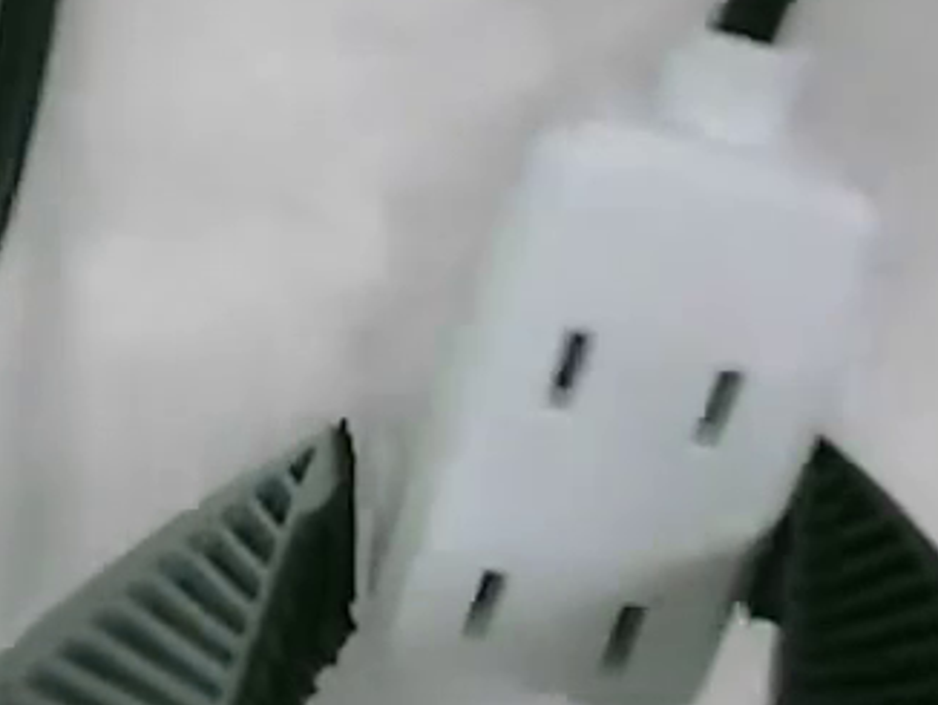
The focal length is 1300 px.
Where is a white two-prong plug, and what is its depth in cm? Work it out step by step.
Location: (617, 433)
Edges: (499, 672), (785, 59)
Size in the image = √((785 - 499)² + (672 - 59)²) = 676 px
Real size ≈ 5.6 cm
Depth = focal length · real size / size in the image = 1300 · 5.6 / 676 = 10.8 cm
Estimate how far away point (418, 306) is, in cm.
12.0
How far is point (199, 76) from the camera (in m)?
0.11
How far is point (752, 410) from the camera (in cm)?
10.2
